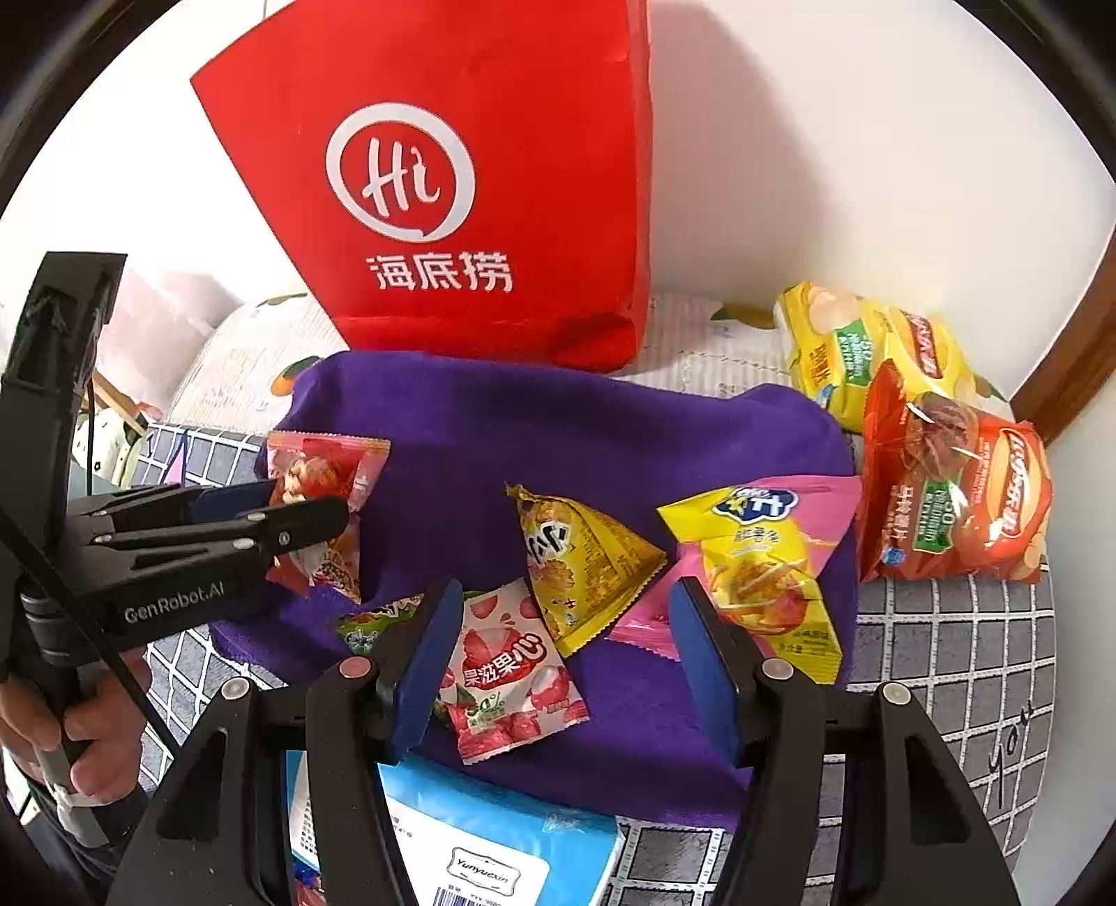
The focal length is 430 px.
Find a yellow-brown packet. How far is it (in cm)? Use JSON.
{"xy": [591, 567], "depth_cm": 18.0}
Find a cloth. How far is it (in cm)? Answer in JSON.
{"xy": [471, 429], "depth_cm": 25.8}
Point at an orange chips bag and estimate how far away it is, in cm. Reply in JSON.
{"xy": [932, 442], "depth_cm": 16.5}
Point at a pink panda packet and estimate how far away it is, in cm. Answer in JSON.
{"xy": [509, 693], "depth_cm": 17.0}
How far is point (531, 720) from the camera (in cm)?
16.8
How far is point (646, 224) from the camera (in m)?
0.216
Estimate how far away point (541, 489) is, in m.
0.240
